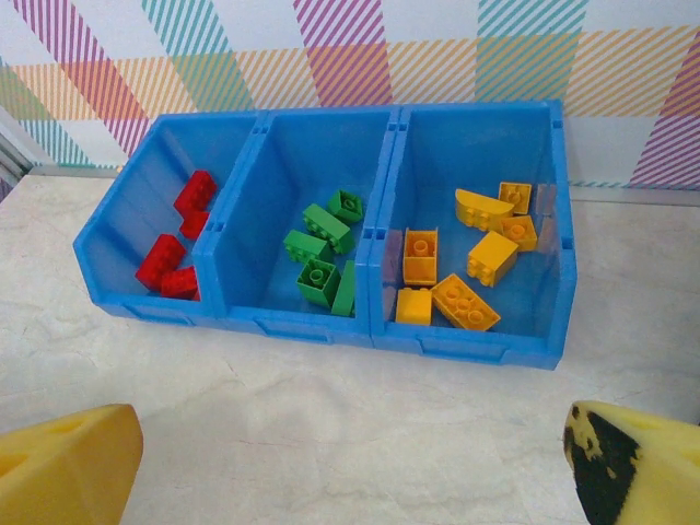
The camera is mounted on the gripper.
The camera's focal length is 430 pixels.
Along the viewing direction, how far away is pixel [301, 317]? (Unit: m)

0.394

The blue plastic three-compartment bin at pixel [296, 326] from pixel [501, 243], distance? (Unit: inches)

8.4

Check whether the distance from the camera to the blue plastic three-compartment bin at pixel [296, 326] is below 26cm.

no

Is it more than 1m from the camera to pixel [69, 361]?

no

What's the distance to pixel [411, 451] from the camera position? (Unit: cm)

36.3

